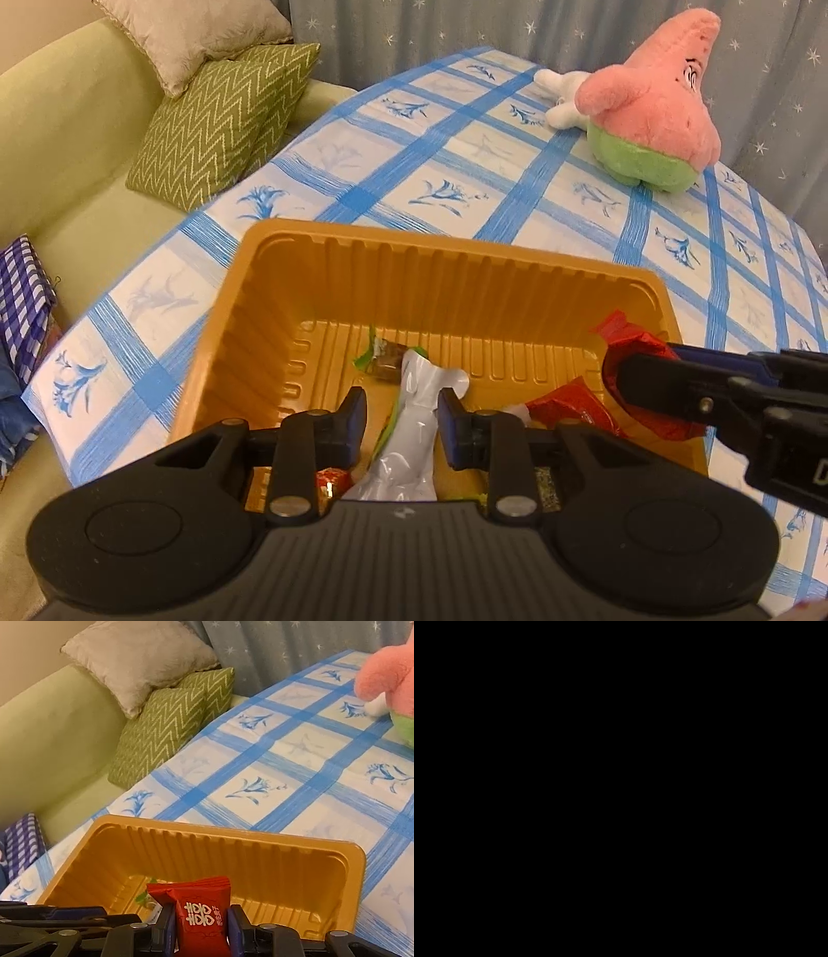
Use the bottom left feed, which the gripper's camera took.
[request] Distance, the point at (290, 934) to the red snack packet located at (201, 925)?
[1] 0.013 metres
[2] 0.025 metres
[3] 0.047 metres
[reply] [3]
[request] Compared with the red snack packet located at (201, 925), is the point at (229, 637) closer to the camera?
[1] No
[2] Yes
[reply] [1]
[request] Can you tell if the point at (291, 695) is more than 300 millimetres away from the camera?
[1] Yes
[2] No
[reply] [1]
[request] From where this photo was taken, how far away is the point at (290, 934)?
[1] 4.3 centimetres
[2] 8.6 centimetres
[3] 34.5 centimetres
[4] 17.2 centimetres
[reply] [2]
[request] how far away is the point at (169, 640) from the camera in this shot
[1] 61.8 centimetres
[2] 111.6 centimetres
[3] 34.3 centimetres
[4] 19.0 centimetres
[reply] [2]
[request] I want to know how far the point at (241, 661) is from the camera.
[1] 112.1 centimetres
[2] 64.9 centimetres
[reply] [1]
